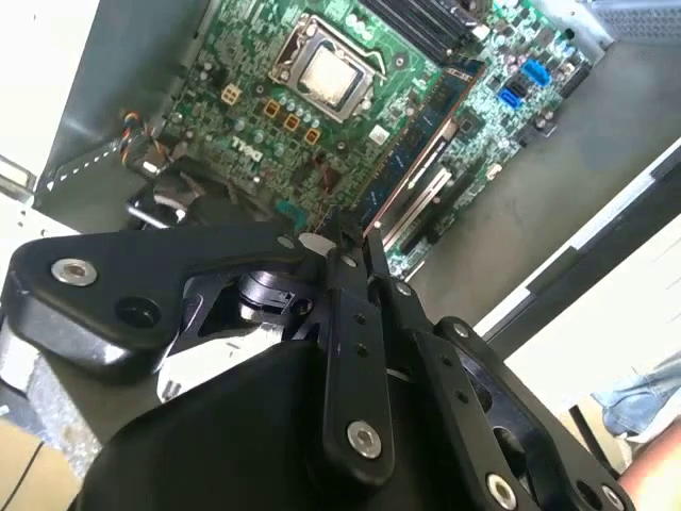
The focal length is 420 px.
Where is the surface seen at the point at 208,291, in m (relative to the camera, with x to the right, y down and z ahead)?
(-0.029, 0.008, 0.091)

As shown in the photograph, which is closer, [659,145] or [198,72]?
[659,145]

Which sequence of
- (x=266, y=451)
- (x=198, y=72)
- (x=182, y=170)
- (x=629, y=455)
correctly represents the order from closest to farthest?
(x=266, y=451), (x=182, y=170), (x=198, y=72), (x=629, y=455)

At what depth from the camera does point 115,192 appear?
25.9 centimetres

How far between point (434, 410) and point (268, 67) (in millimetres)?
297

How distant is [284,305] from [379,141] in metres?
0.255

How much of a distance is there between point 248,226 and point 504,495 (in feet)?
0.264

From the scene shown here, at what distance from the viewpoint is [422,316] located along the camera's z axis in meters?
0.117

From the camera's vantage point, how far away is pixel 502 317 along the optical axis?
0.233 metres

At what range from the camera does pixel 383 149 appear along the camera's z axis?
1.118 ft

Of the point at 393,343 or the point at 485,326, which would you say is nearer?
the point at 393,343

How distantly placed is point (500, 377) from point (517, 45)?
284 millimetres

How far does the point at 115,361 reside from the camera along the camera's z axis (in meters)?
0.063

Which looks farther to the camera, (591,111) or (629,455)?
(629,455)

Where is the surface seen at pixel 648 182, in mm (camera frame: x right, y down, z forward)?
(143, -33, 193)

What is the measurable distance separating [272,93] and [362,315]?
27.2cm

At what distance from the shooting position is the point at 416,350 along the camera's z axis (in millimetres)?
93

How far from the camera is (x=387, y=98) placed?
1.055 ft

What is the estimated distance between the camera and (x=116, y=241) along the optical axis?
79 mm

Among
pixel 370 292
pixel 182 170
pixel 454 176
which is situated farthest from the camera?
pixel 454 176

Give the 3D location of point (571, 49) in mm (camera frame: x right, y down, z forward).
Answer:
(166, -147, 298)

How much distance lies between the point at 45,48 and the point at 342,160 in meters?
0.212

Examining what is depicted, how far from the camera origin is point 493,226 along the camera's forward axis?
0.321m
